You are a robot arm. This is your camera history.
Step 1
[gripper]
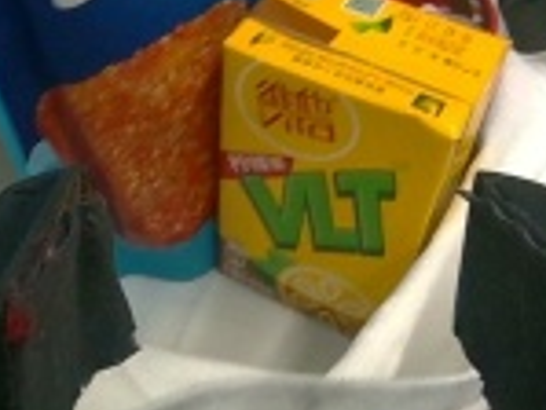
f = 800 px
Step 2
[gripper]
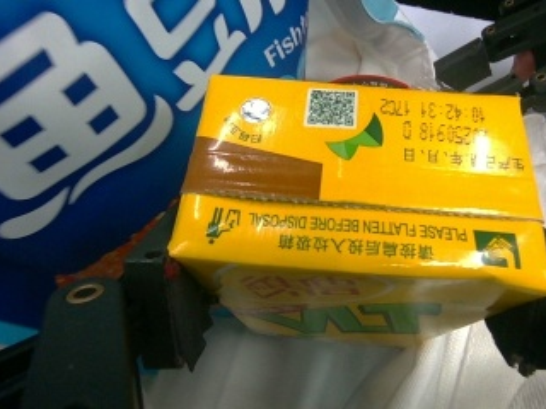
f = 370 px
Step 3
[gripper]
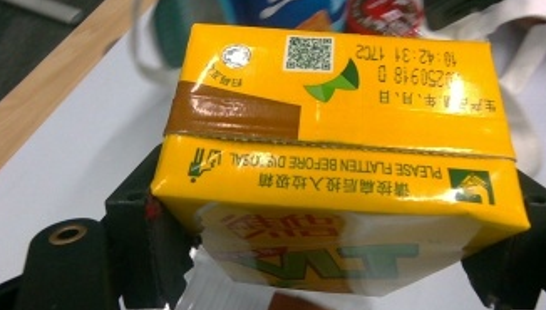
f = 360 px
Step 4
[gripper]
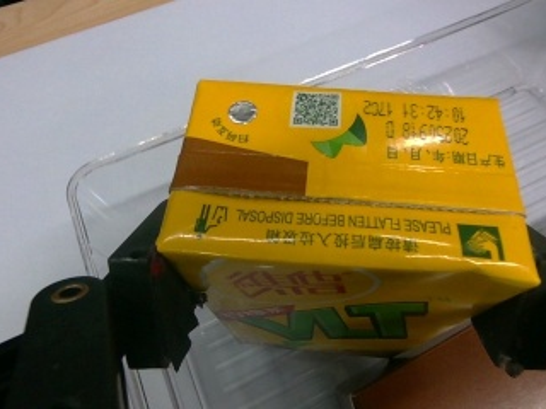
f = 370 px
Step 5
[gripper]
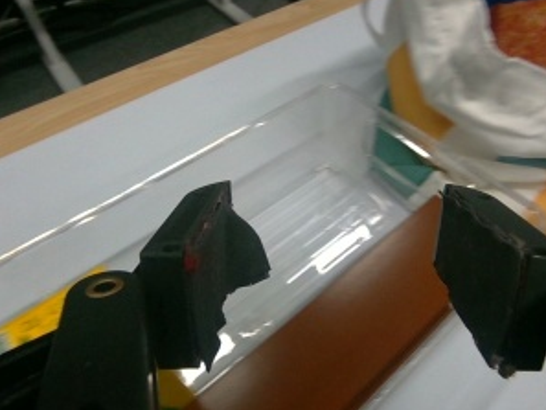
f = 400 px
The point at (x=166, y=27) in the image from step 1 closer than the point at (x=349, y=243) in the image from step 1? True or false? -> true
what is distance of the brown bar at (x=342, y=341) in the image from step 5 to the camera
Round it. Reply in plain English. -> Its depth is about 17 centimetres.
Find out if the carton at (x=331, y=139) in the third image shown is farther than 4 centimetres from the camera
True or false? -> true
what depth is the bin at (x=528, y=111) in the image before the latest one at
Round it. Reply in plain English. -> About 22 centimetres from the camera.
